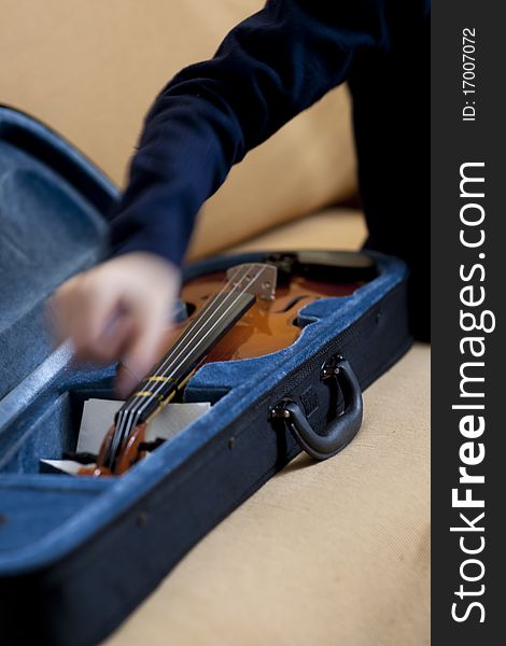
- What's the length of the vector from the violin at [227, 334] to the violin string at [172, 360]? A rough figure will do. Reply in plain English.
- The violin at [227, 334] and the violin string at [172, 360] sit about 82 millimetres from each other.
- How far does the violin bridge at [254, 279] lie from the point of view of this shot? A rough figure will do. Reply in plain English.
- The violin bridge at [254, 279] has a depth from the camera of 1072 millimetres.
